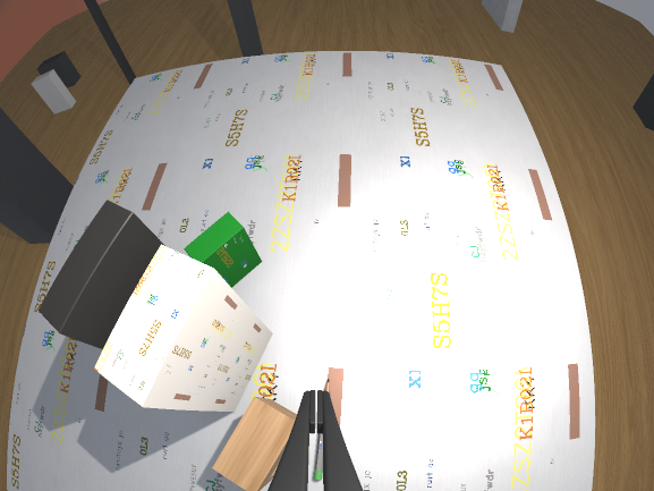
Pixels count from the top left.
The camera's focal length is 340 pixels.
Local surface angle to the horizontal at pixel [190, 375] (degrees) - 90°
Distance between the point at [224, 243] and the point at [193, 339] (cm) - 14.5 cm
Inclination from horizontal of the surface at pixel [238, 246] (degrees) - 90°
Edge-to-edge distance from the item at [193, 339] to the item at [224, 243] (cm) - 3.5 cm
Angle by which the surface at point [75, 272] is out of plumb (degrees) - 90°
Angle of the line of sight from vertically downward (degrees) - 28°
